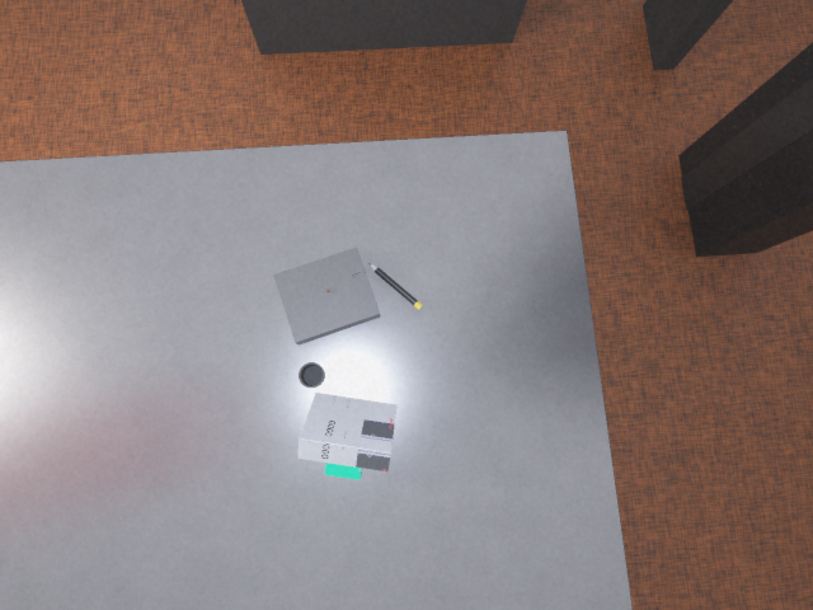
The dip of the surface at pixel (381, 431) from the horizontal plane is 53°.
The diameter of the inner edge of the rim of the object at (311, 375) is 3.4 cm.
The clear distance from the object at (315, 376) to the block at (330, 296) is 3.5 cm.
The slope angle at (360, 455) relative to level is 36°.
